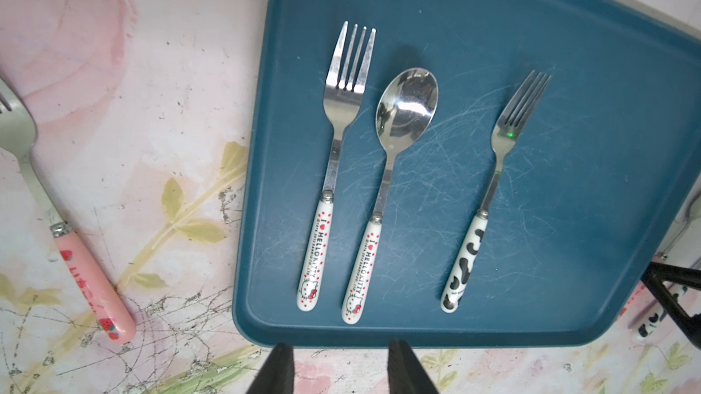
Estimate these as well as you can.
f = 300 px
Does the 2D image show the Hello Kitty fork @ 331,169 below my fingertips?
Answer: No.
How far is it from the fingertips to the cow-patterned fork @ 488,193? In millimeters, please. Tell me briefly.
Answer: Estimated at 178 millimetres.
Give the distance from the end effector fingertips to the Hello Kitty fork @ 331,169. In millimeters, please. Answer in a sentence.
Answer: Distance is 116 millimetres.
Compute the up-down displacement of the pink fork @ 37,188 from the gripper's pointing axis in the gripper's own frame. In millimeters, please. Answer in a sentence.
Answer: Go 14 millimetres up.
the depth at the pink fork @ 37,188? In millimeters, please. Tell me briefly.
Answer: 168 millimetres.
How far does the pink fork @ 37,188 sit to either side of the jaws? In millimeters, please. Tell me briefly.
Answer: Should be 172 millimetres to the left.
